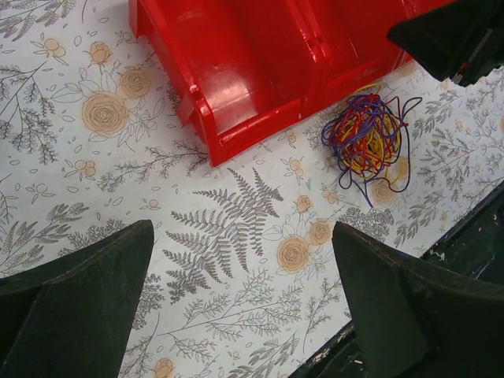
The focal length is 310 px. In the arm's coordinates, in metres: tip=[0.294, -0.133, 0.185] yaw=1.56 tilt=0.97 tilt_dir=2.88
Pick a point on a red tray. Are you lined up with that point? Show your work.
Red tray: pixel (253, 66)
Going straight down, the gripper lands at: (187, 217)
Gap right in the picture ≈ 0.064 m
Gap up in the picture ≈ 0.159 m
Picture right, in the arm's axes = (cos(yaw), sin(yaw)) = (cos(1.56), sin(1.56)) = (0.011, 1.000)
Picture up, in the arm's axes = (-sin(yaw), cos(yaw)) = (-1.000, 0.011)
Move = gap right × picture right + gap up × picture up = 0.064 × (0.011, 1.000) + 0.159 × (-1.000, 0.011) = (-0.158, 0.066) m
Target = tip + move = (0.294, -0.133) + (-0.158, 0.066) = (0.136, -0.067) m
Distance to move = √((-0.158)² + 0.066²) = 0.171 m
Lined up (within 0.02 m)? 0.171 ≥ 0.02, so no
